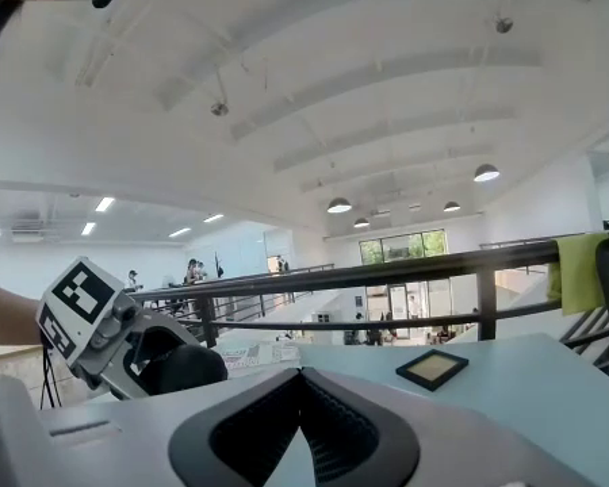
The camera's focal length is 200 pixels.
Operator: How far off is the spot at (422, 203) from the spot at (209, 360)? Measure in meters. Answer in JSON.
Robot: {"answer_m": 6.45}
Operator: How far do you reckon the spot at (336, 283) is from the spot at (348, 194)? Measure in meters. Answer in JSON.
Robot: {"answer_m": 5.41}
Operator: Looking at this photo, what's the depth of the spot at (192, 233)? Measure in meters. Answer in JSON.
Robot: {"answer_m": 5.30}
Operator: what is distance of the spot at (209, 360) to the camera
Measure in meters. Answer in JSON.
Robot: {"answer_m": 0.16}
